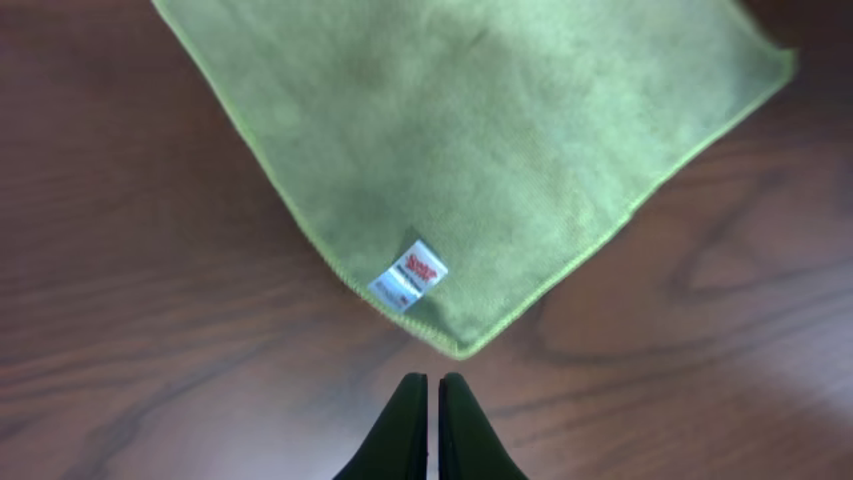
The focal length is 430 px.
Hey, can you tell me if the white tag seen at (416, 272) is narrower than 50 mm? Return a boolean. True
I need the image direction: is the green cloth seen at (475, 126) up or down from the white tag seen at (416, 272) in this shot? Up
